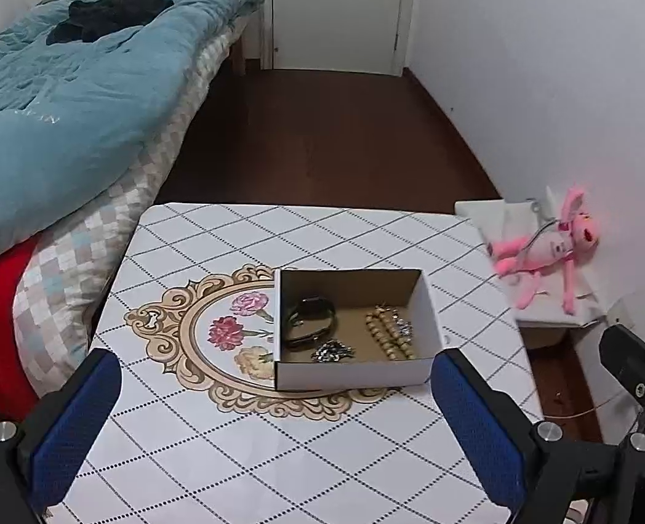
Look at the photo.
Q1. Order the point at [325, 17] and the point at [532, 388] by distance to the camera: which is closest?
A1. point at [532, 388]

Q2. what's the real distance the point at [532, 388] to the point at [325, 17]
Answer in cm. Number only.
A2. 225.0

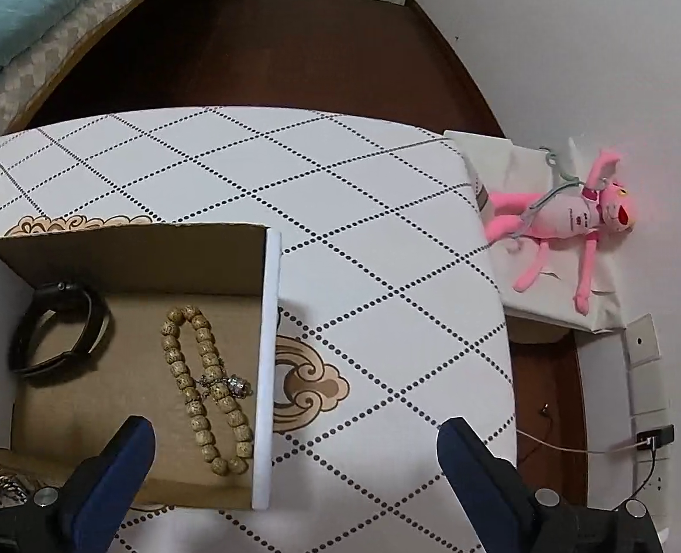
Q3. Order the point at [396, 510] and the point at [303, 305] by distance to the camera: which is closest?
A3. point at [396, 510]

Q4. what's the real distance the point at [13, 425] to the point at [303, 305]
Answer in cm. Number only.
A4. 21.1

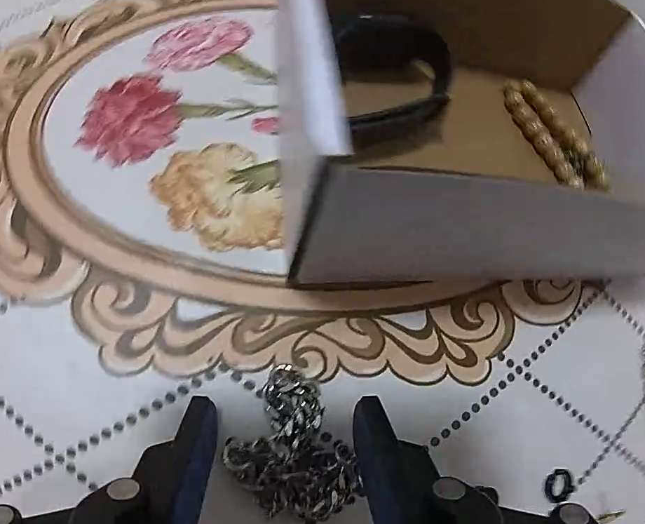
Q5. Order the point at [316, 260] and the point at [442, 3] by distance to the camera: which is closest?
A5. point at [316, 260]

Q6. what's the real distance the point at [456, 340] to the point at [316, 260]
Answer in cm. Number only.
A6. 6.1

